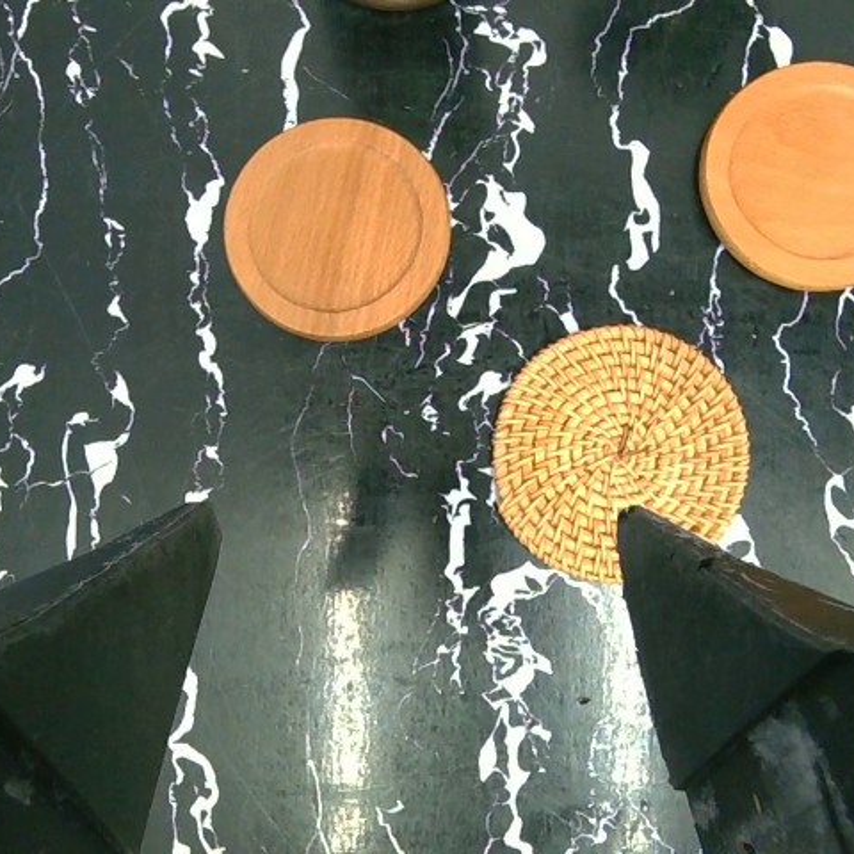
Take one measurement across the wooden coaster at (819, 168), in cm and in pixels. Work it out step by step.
Physical size ≈ 9.0 cm
Opposite edges: (819, 63), (819, 289)
Size in the image = 289 − 63 = 226 px
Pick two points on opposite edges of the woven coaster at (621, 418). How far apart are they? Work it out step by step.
Physical size ≈ 9.8 cm
Opposite edges: (499, 500), (736, 397)
Size in the image = √((736 − 499)² + (500 − 397)²) = 258 px
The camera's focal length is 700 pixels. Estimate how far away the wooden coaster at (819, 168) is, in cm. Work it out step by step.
Depth = focal length × physical size ÷ size in the image = 700 × 9.0 ÷ 226 = 27.9 cm
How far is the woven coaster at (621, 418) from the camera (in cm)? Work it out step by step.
Depth = focal length × physical size ÷ size in the image = 700 × 9.8 ÷ 258 = 26.6 cm
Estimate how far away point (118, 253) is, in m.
0.284
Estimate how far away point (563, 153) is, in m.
0.278
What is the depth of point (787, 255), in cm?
26.6
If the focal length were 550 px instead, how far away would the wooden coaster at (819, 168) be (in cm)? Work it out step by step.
Depth = focal length × physical size ÷ size in the image = 550 × 9.0 ÷ 226 = 21.9 cm
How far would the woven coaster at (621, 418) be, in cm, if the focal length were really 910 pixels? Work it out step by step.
Depth = focal length × physical size ÷ size in the image = 910 × 9.8 ÷ 258 = 34.6 cm
